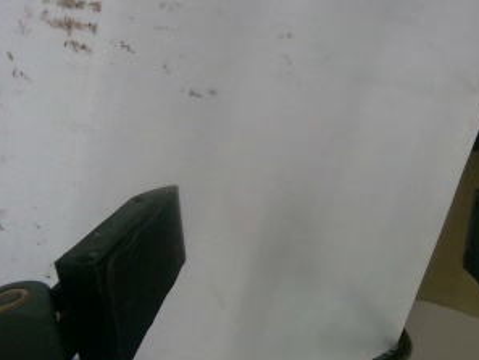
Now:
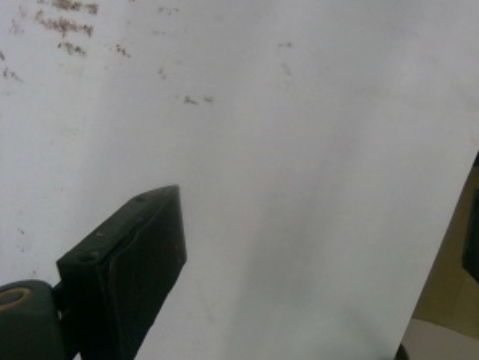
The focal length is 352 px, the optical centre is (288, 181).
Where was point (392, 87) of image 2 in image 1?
[392, 75]
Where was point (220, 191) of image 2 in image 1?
[226, 181]
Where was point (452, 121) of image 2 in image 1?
[451, 107]
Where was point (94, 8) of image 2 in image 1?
[97, 6]
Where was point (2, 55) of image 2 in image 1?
[10, 55]
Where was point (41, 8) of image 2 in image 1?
[46, 8]
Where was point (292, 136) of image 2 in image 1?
[295, 126]
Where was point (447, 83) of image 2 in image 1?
[445, 69]
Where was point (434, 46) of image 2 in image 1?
[432, 33]
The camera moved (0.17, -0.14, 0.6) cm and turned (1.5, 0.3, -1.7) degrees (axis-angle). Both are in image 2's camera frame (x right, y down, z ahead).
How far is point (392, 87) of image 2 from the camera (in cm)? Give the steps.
Match in image 1: (392, 75)
Lens distortion: small
Corrected for the turn = (392, 75) rotated by (-1.5, -0.3, 1.7) degrees = (392, 88)
Shift in y = 88 − 87 = 1 px, too small to triangulate
Estimated depth ≈ 19.5 cm
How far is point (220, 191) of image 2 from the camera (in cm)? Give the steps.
Match in image 1: (226, 181)
Lens distortion: small
Corrected for the turn = (226, 181) rotated by (-1.5, -0.3, 1.7) degrees = (224, 188)
Shift in x = 224 − 220 = 4 px, too small to triangulate
Estimated depth ≈ 20.1 cm
